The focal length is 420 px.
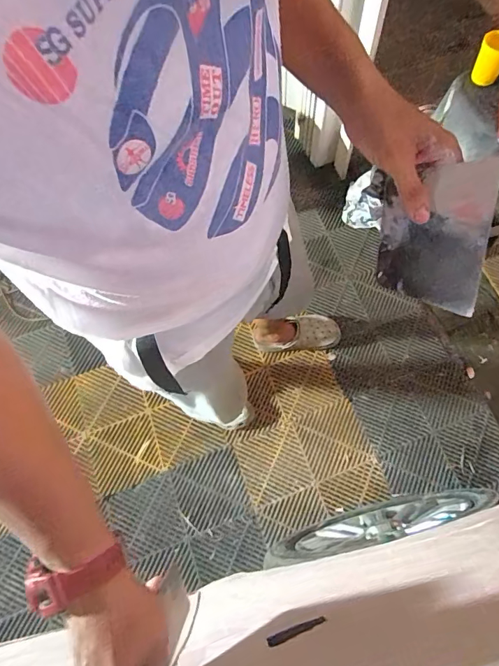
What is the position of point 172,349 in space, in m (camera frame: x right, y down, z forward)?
(-0.096, 0.020, 0.549)

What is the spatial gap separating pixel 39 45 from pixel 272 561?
3.317 feet

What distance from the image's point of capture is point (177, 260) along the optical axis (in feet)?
1.237

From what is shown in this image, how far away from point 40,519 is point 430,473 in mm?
1201

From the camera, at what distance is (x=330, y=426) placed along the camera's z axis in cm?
135.4

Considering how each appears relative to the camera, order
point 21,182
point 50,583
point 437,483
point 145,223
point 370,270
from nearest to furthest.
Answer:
point 21,182 → point 145,223 → point 50,583 → point 437,483 → point 370,270

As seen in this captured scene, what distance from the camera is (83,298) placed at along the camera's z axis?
1.368 ft

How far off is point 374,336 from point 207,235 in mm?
1208

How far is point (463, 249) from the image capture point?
381 millimetres

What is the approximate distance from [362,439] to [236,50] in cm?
123.0

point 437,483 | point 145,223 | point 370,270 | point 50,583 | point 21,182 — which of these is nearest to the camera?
point 21,182

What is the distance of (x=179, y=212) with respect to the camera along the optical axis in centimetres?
33.5

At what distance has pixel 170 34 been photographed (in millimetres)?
232

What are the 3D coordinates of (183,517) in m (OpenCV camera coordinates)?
(-0.188, 0.538, 1.282)

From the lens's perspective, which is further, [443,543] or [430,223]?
[443,543]

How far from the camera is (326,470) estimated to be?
130.5 cm

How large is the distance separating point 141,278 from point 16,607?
1284 mm

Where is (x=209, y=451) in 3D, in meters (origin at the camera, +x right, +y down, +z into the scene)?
(-0.122, 0.375, 1.372)

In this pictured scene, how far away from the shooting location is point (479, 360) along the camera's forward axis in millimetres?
1425

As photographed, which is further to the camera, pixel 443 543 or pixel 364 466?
pixel 364 466

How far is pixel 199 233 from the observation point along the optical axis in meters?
0.358

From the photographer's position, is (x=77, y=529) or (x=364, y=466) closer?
(x=77, y=529)

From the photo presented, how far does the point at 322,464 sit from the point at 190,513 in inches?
16.50
